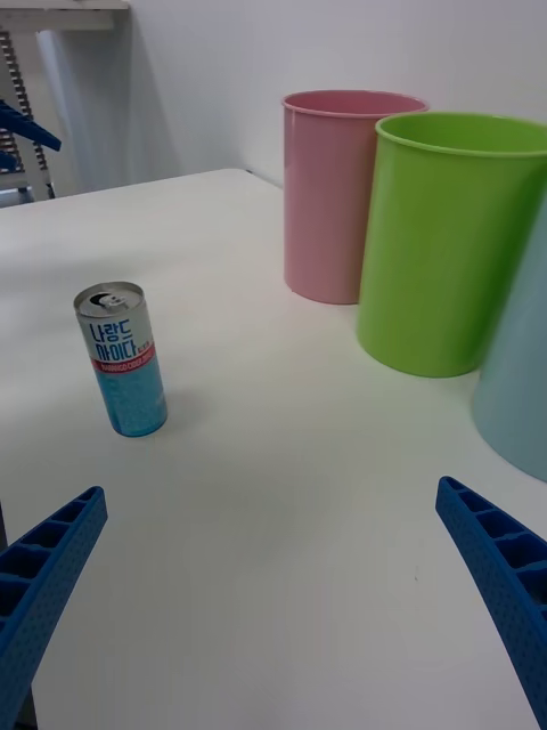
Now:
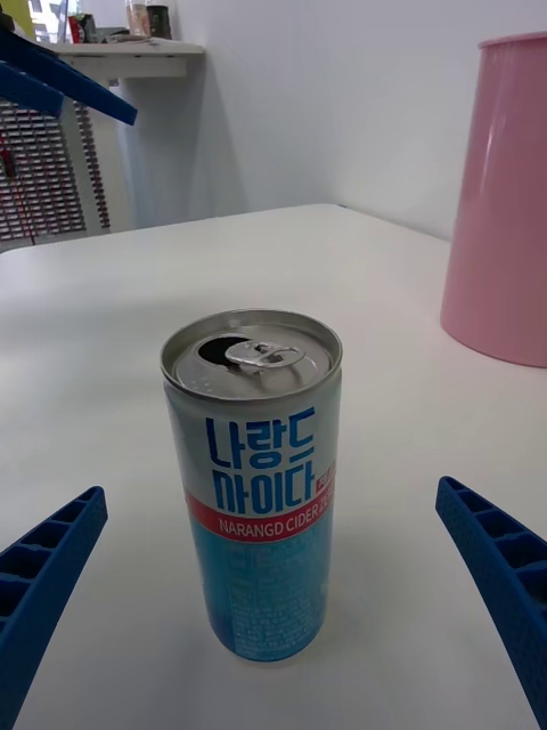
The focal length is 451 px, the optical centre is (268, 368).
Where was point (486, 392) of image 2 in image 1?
[290, 319]
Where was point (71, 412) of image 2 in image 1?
[34, 337]
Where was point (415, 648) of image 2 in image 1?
[204, 431]
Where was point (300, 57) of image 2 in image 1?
[210, 35]
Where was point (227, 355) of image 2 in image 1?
[100, 301]
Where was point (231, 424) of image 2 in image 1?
[98, 325]
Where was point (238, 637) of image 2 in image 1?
[120, 424]
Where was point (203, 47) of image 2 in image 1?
[128, 3]
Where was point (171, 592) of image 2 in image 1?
[94, 417]
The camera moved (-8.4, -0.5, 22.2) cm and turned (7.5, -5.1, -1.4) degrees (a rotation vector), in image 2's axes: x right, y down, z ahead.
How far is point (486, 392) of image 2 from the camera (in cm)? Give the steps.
In image 1: (290, 319)
Lens distortion: small
Corrected for the turn = (290, 319) rotated by (-7.5, 5.1, 1.4) degrees = (331, 379)
Shift in x = 331 - 486 = -155 px
Pixels from centre = 331 - 268 = 63 px
Depth = (focal length × move right - pixels from centre × move ahead) / shift = (451 × (-8.4) - 63 × 22.2) / (-155) = (-3788.4 - 1398.6) / (-155) = -5187 / (-155) = 33.5 cm
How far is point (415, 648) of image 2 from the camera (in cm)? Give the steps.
In image 1: (204, 431)
Lens distortion: small
Corrected for the turn = (204, 431) rotated by (-7.5, 5.1, 1.4) degrees = (241, 491)
Shift in x = 241 - 415 = -174 px
Pixels from centre = 241 - 268 = -27 px
Depth = (focal length × move right - pixels from centre × move ahead) / shift = (451 × (-8.4) - (-27) × 22.2) / (-174) = (-3788.4 - (-599.4)) / (-174) = -3189 / (-174) = 18.3 cm
